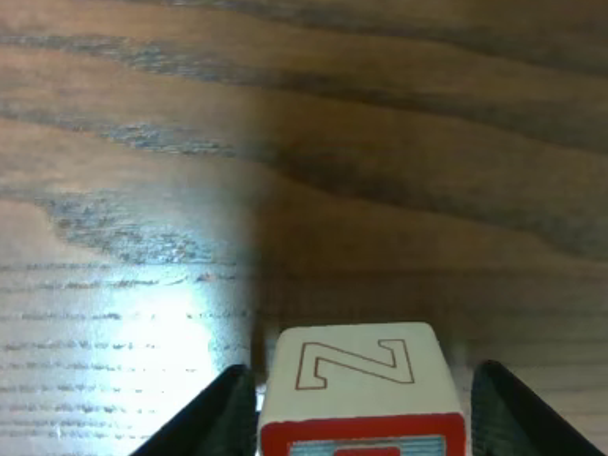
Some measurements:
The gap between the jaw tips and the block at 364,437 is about 2 cm.
